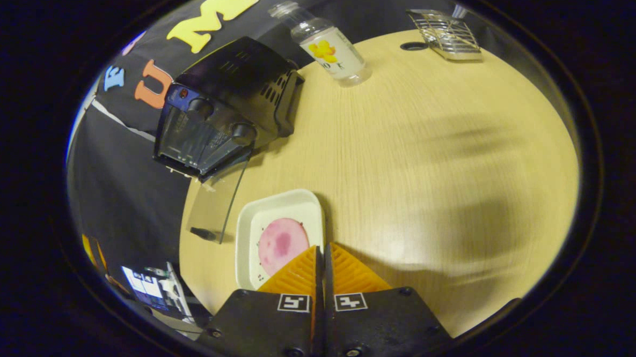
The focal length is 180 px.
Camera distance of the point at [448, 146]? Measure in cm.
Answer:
It's roughly 11.6 centimeters from the lens.
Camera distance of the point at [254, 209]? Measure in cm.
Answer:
It's roughly 22.2 centimeters from the lens.
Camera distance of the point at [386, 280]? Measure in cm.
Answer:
It's roughly 10.6 centimeters from the lens.
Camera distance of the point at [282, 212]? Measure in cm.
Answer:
It's roughly 19.9 centimeters from the lens.
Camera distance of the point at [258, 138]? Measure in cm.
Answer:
It's roughly 23.4 centimeters from the lens.
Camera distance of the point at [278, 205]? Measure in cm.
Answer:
It's roughly 20.3 centimeters from the lens.
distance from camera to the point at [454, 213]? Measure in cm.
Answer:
I'd say 9.7 centimeters.
